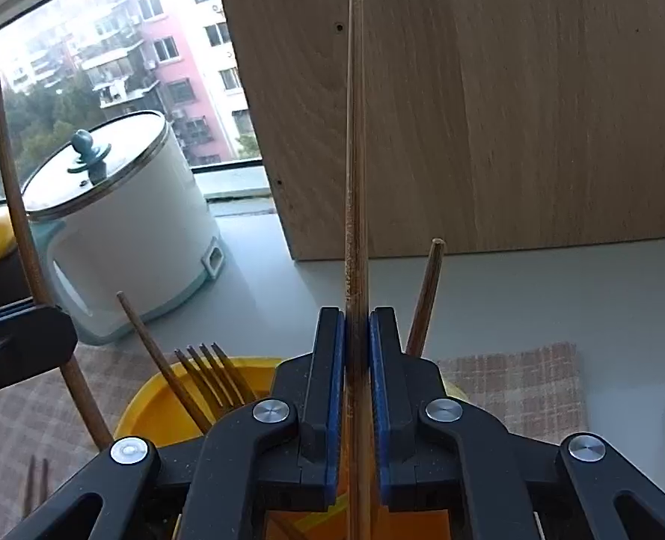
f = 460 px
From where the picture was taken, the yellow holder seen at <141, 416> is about 0.183 metres away.
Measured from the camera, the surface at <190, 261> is 0.417 metres away.
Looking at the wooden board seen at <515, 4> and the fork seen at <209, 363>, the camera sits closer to the fork.
